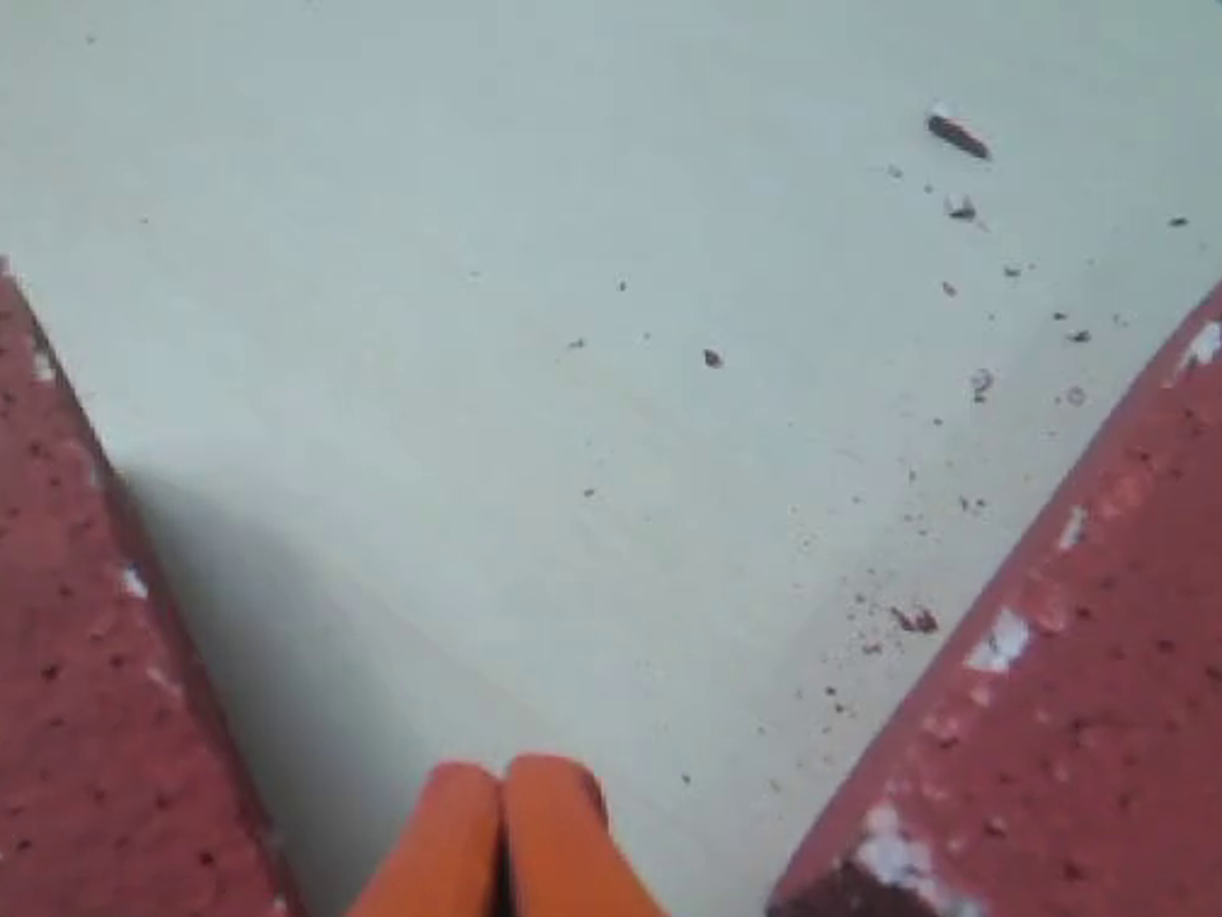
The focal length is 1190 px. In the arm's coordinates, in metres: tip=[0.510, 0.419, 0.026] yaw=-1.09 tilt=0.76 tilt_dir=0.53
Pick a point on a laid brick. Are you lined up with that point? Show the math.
Laid brick: pixel (1099, 777)
Going straight down, the gripper lands at: (517, 897)
Gap right in the image ~ 0.059 m
Gap up in the image ~ 0.007 m
Image right, in the arm's axes = (cos(yaw), sin(yaw)) = (cos(-1.09), sin(-1.09)) = (0.462, -0.887)
Image up, in the arm's axes = (-sin(yaw), cos(yaw)) = (0.887, 0.462)
Move = gap right * image right + gap up * image up = 0.059 * (0.462, -0.887) + 0.007 * (0.887, 0.462) = (0.033, -0.049) m
New position = tip + move = (0.510, 0.419) + (0.033, -0.049) = (0.543, 0.370) m
Length of the move = sqrt(0.033**2 + (-0.049)**2) = 0.059 m
Lined up (within 0.02 m)? 0.059 >= 0.02, so no
